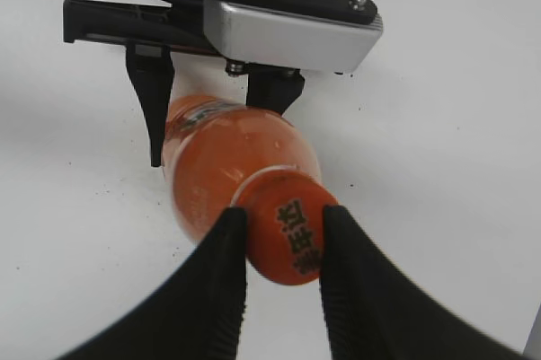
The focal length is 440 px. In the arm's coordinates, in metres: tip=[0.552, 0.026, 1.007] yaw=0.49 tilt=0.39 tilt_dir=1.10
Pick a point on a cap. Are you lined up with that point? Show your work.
Cap: pixel (288, 240)
Going straight down, the gripper lands at: (285, 244)
Error right in the picture ≈ -0.001 m
Error up in the picture ≈ 0.003 m
Picture right, in the arm's axes = (cos(yaw), sin(yaw)) = (cos(0.49), sin(0.49)) = (0.882, 0.471)
Picture up, in the arm's axes = (-sin(yaw), cos(yaw)) = (-0.471, 0.882)
Move = error right × picture right + error up × picture up = -0.001 × (0.882, 0.471) + 0.003 × (-0.471, 0.882) = (-0.002, 0.002) m
Goal = tip + move = (0.552, 0.026) + (-0.002, 0.002) = (0.550, 0.028) m
Distance to move = √((-0.002)² + 0.002²) = 0.003 m
Lined up (within 0.02 m)? 0.003 < 0.02, so yes
